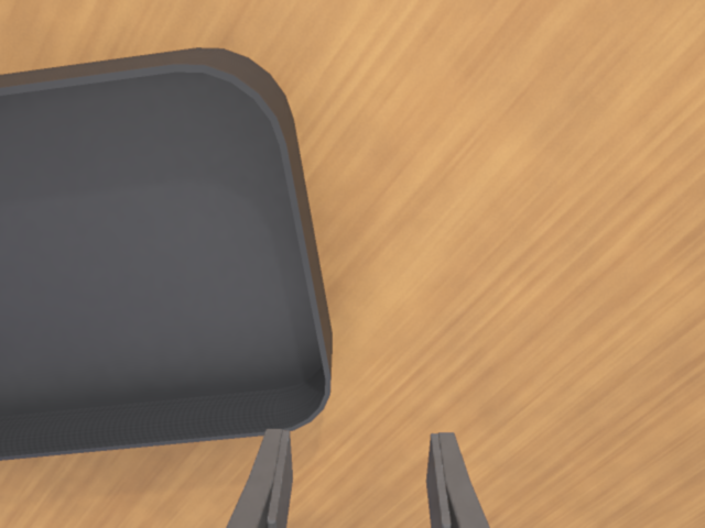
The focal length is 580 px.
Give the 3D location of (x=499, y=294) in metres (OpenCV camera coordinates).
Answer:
(0.068, 0.014, 0.267)

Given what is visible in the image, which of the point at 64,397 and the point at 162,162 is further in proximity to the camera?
the point at 64,397

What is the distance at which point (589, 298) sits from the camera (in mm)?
269

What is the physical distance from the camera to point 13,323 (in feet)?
0.89

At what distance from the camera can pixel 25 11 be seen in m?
0.21

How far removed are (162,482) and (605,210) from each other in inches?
10.88

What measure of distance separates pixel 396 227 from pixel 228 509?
209 mm

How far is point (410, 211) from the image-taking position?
0.808ft

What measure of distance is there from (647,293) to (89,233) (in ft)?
0.83

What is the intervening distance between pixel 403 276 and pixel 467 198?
46 mm

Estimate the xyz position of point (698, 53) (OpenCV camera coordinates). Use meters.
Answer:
(0.129, -0.079, 0.214)

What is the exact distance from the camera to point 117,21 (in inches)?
8.20

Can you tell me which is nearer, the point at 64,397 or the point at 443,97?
the point at 443,97

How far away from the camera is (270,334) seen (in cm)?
27.5

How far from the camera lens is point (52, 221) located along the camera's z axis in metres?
0.24

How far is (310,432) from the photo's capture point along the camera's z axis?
31.1 cm

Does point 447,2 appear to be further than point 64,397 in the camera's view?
No
